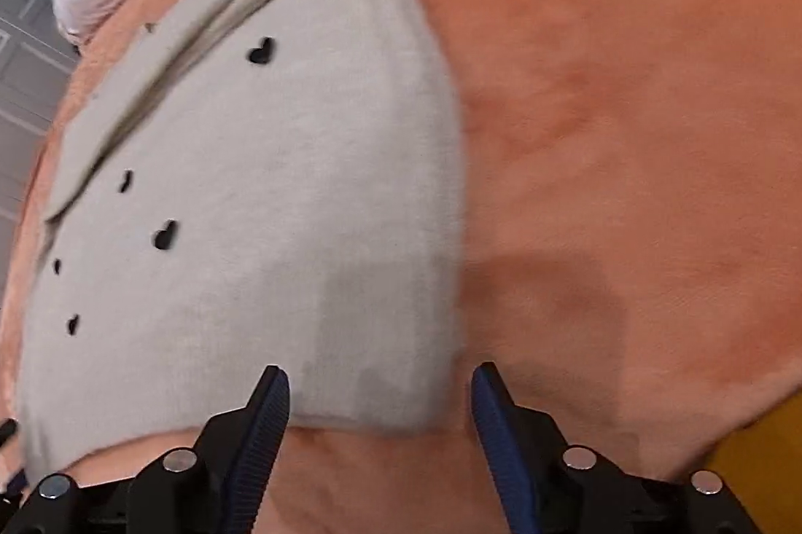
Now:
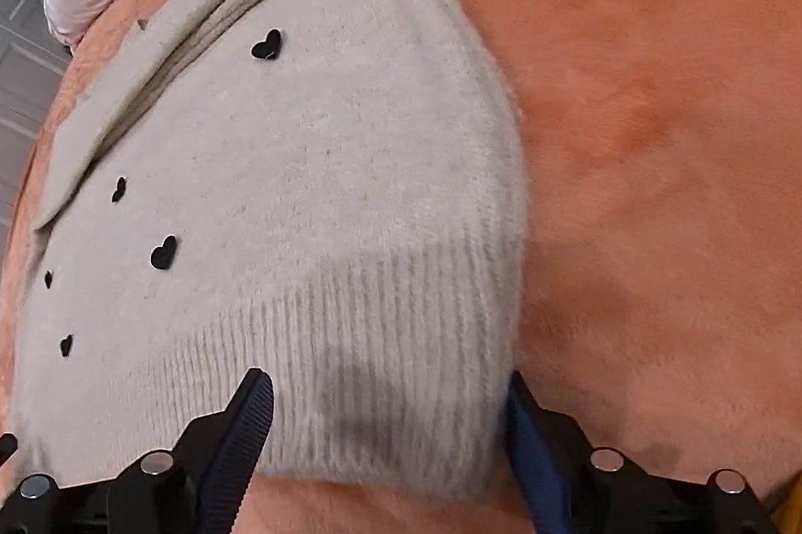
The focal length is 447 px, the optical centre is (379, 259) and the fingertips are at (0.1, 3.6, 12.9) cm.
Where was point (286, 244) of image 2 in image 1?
[267, 224]
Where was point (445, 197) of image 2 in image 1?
[398, 181]
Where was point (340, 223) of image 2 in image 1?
[313, 205]
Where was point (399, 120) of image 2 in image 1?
[366, 117]
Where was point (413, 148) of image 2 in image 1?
[375, 141]
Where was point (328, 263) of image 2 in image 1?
[302, 239]
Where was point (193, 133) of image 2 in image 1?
[192, 131]
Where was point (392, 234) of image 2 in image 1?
[354, 213]
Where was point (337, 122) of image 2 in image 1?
[316, 119]
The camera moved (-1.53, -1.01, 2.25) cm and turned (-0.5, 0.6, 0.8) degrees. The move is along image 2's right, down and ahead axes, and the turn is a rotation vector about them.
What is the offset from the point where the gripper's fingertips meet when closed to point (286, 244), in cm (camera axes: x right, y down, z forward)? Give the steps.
Same point in image 1: (267, 224)
Lens distortion: too large to triangulate
Depth ≈ 16.1 cm
Right of the camera = (x - centre x) * depth / focal length = (286 - 379) * 16.1 / 447 = -3.3 cm
Down from the camera = (y - centre y) * depth / focal length = (244 - 259) * 16.1 / 447 = -0.5 cm
Offset = (right, down, depth) - fingertips = (-3.3, -0.5, 16.1) - (0.1, 3.6, 12.9) = (-3.4, -4.1, 3.2) cm
Between the fingers? no
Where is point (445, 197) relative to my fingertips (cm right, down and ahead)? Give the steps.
Same point in image 1: (398, 181)
Lens distortion: small
Without the rotation = (398, 181) rotated by (0.5, -0.6, -0.8) degrees = (392, 177)
Disparity in x = 392 - 445 = -53 px
Pixels from centre = 392 - 379 = 13 px
Depth = (focal length * move right - pixels from centre * move ahead) / disparity = (447 * (-1.53) - 13 * 2.25) / (-53) = (-683.91 - 29.25) / (-53) = -713.16 / (-53) = 13.5 cm
Right of the camera = (x - centre x) * depth / focal length = (445 - 379) * 13.5 / 447 = 2.0 cm
Down from the camera = (y - centre y) * depth / focal length = (197 - 259) * 13.5 / 447 = -1.9 cm
Offset = (right, down, depth) - fingertips = (2.0, -1.9, 13.5) - (0.1, 3.6, 12.9) = (1.9, -5.5, 0.6) cm
Between the fingers? no
